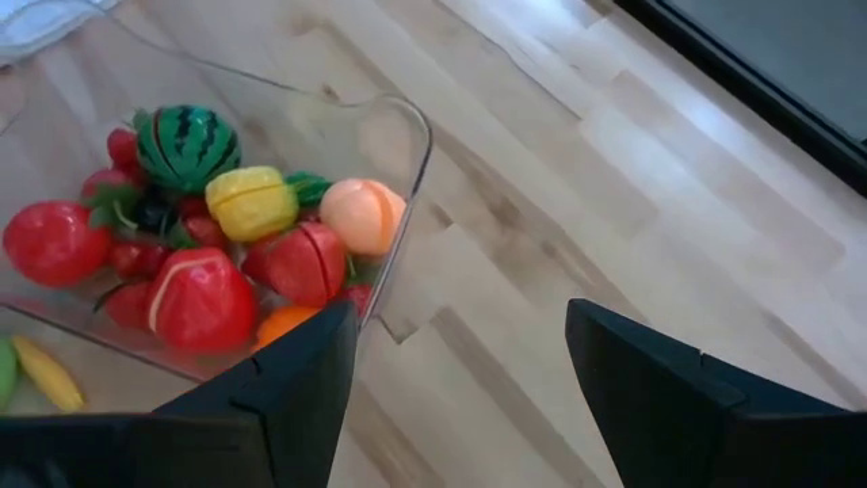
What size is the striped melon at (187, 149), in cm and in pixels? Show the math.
Actual size ≈ 5.8 cm
Opposite edges: (181, 104), (194, 194)
Apparent size = √((194 − 181)² + (194 − 104)²) = 91 px
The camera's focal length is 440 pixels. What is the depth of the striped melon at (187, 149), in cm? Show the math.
Depth = focal length × actual size ÷ apparent size = 440 × 5.8 ÷ 91 = 28.0 cm
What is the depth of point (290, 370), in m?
0.069
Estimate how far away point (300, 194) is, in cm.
29.9
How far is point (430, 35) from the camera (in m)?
0.396
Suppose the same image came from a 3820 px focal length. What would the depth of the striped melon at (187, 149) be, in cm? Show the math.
Depth = focal length × actual size ÷ apparent size = 3820 × 5.8 ÷ 91 = 243.5 cm
